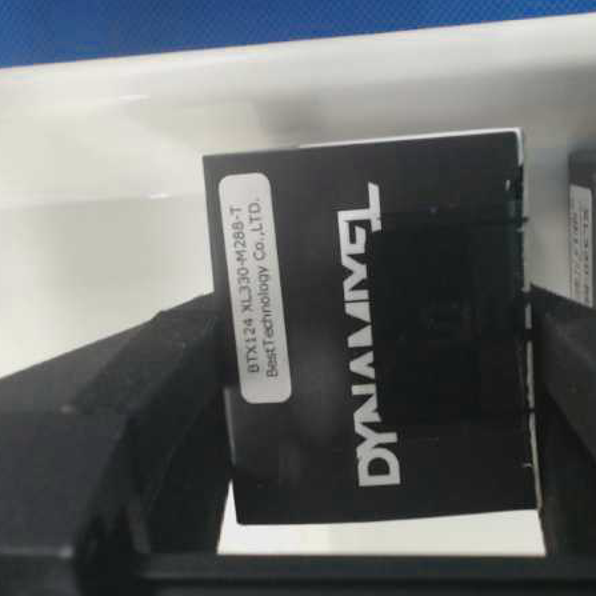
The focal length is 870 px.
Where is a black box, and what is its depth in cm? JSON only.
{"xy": [367, 256], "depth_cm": 12.9}
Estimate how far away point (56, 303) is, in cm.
20.6
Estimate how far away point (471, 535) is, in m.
0.204
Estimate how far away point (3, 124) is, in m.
0.170
